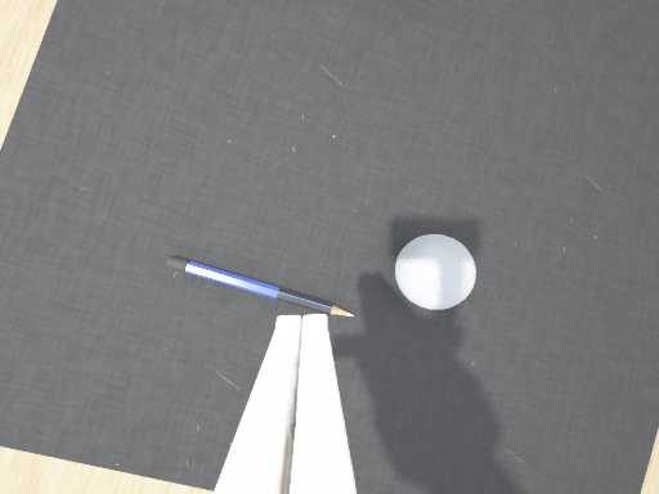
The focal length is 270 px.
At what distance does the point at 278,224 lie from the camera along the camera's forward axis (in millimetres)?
222

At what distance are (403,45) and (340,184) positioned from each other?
13.2 cm

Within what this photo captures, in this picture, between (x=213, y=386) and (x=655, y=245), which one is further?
(x=655, y=245)

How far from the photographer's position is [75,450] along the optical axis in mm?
205

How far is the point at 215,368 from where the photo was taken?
0.711 feet

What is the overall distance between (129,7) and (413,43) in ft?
0.741

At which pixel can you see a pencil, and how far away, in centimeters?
(254, 286), 21.2 centimeters

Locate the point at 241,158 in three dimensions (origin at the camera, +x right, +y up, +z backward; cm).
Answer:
(-7.0, 7.0, -21.9)

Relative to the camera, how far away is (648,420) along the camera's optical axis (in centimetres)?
26.6

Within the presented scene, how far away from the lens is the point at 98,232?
20.6cm

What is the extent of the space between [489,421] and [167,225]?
0.320 metres

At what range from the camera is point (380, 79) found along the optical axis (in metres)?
0.233

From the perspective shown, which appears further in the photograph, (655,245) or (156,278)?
(655,245)

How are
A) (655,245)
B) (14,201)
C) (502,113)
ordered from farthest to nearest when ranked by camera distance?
(655,245) → (502,113) → (14,201)

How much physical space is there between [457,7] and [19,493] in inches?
66.29

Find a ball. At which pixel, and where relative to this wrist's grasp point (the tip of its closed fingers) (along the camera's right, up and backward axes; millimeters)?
(435, 272), offset (79, 11, -88)

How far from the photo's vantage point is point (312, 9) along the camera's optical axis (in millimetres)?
225

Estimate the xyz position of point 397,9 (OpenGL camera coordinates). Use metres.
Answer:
(0.058, 0.202, -0.234)

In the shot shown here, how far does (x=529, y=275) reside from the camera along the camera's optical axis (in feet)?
0.821
